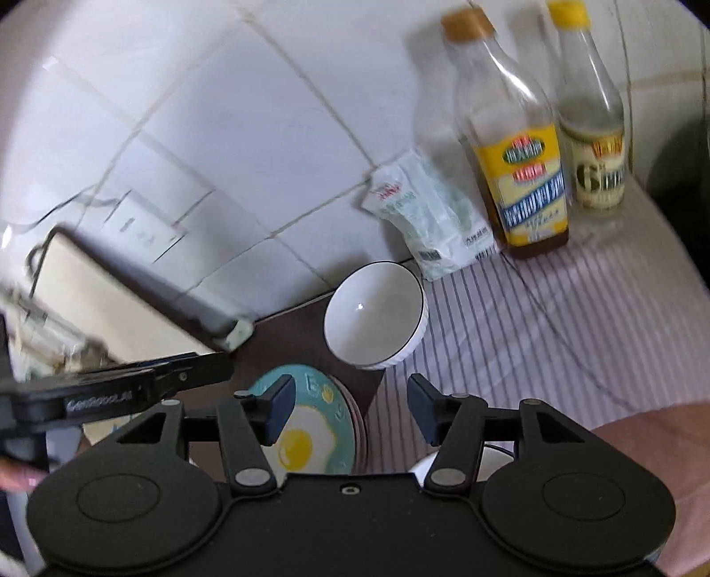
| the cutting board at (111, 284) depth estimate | 39cm |
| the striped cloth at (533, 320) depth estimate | 30cm |
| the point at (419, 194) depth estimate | 31cm |
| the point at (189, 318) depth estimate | 47cm |
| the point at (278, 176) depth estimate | 31cm |
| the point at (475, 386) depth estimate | 30cm |
